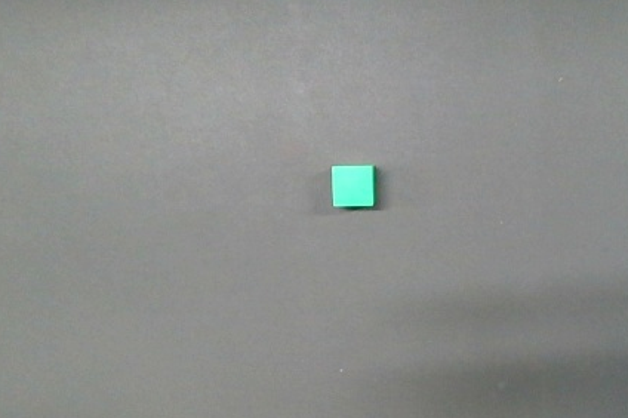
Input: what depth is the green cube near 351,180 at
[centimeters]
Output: 51.0 centimeters.
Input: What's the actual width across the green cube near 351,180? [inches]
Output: About 1.5 inches across.
